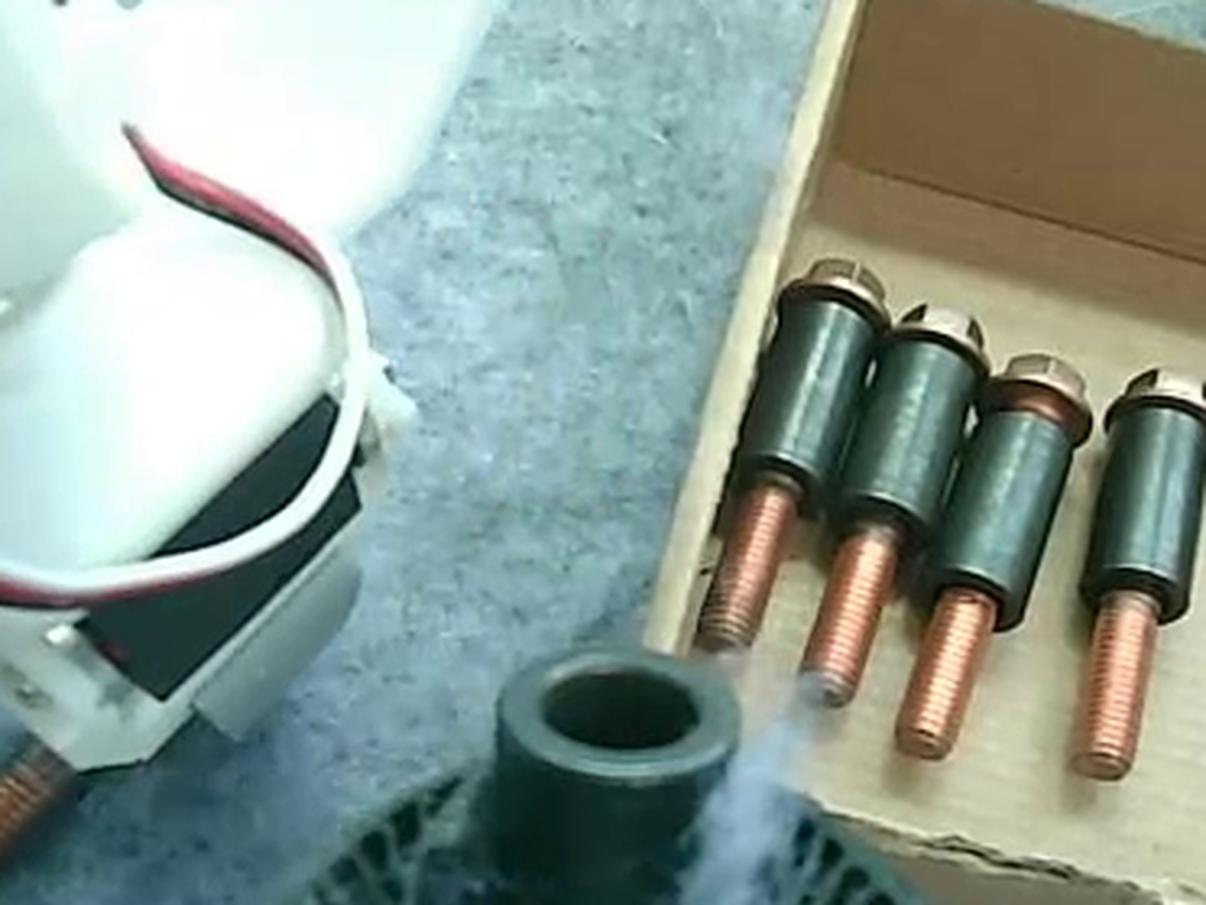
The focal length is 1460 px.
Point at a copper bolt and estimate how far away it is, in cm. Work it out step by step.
Location: (1126, 617)
Edge pixels: (1099, 780), (1133, 592)
Span in the image = sqrt((1133 - 1099)^2 + (780 - 592)^2) = 191 px
Actual span: about 3.2 cm
Distance = focal length * actual span / span in the image = 1460 * 3.2 / 191 = 24.5 cm
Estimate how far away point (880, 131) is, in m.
0.28
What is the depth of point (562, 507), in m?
0.25
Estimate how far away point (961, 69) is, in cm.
26.8
